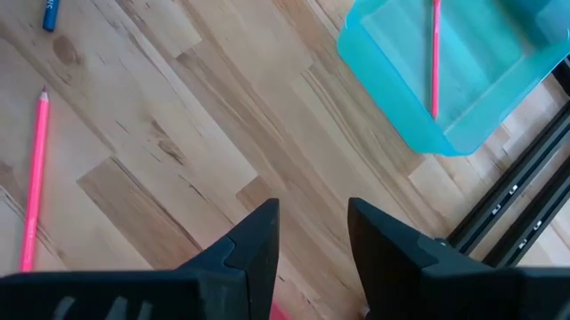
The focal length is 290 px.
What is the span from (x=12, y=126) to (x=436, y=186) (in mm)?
436

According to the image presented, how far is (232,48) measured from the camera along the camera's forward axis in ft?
0.995

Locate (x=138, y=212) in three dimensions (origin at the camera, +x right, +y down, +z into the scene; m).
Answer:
(-0.142, 0.048, 0.268)

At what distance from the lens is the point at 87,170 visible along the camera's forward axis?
261 millimetres

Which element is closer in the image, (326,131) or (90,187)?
(90,187)

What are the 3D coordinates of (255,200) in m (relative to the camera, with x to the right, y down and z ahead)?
(-0.036, 0.040, 0.295)

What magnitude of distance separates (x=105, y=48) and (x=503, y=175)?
482mm

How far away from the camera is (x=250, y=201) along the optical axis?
29.4cm

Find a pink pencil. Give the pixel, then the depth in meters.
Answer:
(435, 62), 0.359 meters

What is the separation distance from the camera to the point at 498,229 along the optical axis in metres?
0.362

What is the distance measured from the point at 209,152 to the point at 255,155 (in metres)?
0.045

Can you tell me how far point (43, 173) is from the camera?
0.828 ft

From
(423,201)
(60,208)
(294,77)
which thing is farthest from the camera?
(423,201)

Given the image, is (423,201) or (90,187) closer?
(90,187)

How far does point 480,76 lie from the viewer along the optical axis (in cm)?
37.7

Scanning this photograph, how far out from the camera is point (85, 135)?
0.863ft

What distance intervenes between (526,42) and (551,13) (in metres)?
0.039

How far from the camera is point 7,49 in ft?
0.836
